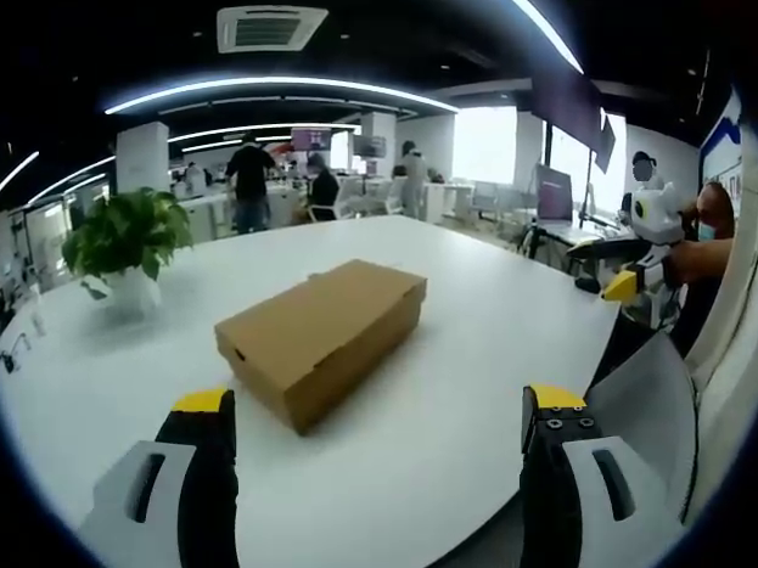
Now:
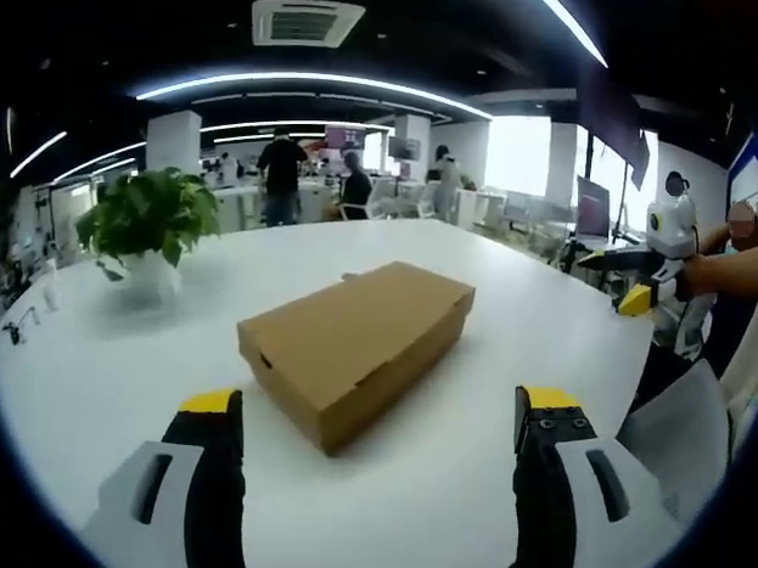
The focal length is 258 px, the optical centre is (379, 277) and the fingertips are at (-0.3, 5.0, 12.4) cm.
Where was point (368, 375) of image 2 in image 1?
[324, 358]
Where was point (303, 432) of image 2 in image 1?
[277, 415]
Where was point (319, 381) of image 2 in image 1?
[284, 365]
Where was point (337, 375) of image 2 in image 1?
[299, 359]
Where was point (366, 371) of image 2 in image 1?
[323, 355]
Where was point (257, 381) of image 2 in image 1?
[235, 375]
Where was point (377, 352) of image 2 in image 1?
[334, 339]
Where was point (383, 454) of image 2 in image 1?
[349, 430]
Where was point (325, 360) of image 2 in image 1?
[289, 349]
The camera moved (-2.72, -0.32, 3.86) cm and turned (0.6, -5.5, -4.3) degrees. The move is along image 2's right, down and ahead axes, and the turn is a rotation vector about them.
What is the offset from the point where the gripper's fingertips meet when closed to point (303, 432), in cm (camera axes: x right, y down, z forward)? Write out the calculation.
Same point in image 1: (277, 415)
Lens distortion: too large to triangulate
Estimated depth ~ 22.5 cm
Right of the camera ~ -8.0 cm
Down from the camera ~ 16.2 cm
Offset = (right, down, depth) - fingertips = (-8.0, 16.2, 22.5) - (-0.3, 5.0, 12.4) = (-7.7, 11.2, 10.1) cm
Between the fingers? no
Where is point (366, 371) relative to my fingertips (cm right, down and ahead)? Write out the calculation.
Same point in image 1: (323, 355)
Lens distortion: too large to triangulate
Estimated depth ~ 21.2 cm
Right of the camera ~ -1.1 cm
Down from the camera ~ 8.1 cm
Offset = (right, down, depth) - fingertips = (-1.1, 8.1, 21.2) - (-0.3, 5.0, 12.4) = (-0.8, 3.1, 8.8) cm
Between the fingers? no
